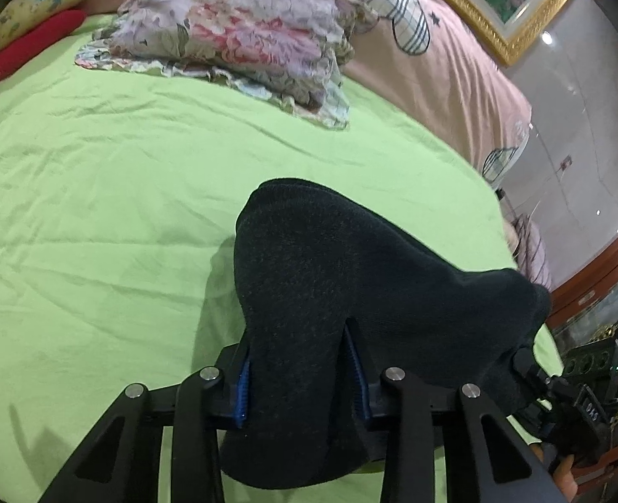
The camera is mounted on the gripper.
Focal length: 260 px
Can you tell how far the spot at pixel <379, 112> is from the camera, in cm? Answer in JSON. Answer: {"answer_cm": 46.4}
Could you check which is nearer to the camera, the spot at pixel <479, 306> or the spot at pixel <346, 317>? Answer in JSON. Answer: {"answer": "spot at pixel <346, 317>"}
how far away is the spot at pixel <425, 393> from the spot at pixel <497, 114>
Give it in cm. Answer in JSON. Answer: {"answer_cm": 83.2}
Estimate the camera's range to the spot at pixel <425, 393>. Give it in cm. Answer in JSON. Answer: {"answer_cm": 6.4}
Compared with the spot at pixel <394, 212>, is the spot at pixel <480, 232> farther from the camera? Answer in JSON. Answer: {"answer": true}
The spot at pixel <497, 114> — depth, in cm? Answer in JSON. Answer: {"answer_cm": 53.1}
